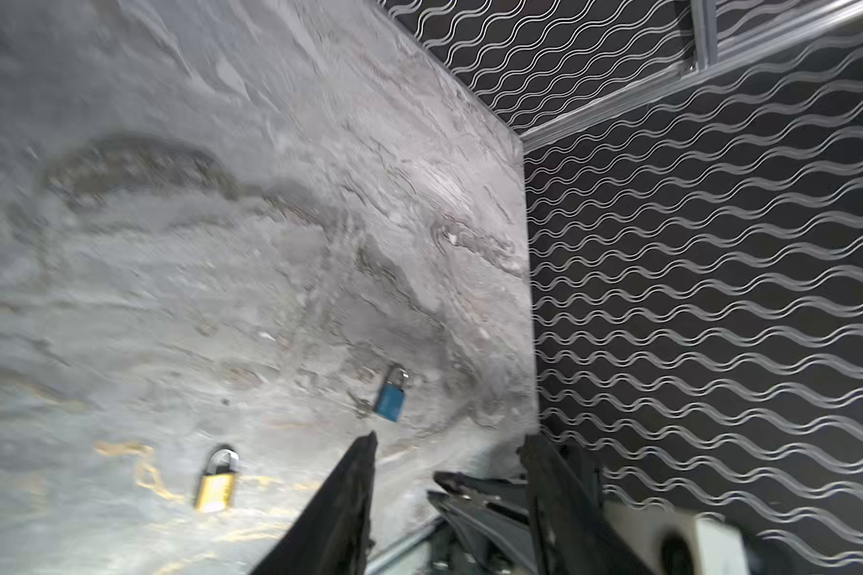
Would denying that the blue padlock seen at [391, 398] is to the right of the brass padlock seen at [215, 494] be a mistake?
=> yes
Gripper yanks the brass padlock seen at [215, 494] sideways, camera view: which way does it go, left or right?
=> right
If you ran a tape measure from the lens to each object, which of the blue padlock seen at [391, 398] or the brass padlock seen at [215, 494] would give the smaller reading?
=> the brass padlock
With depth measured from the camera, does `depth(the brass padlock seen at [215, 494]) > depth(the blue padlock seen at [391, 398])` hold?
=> no
